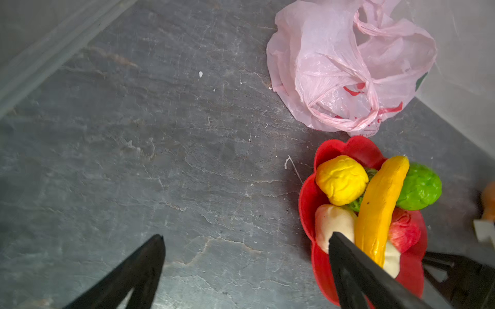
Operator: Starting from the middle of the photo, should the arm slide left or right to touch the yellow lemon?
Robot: right
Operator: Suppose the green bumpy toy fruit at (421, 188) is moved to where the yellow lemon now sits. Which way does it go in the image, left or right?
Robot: left
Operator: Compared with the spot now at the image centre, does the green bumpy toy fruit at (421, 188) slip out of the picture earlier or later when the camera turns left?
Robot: earlier
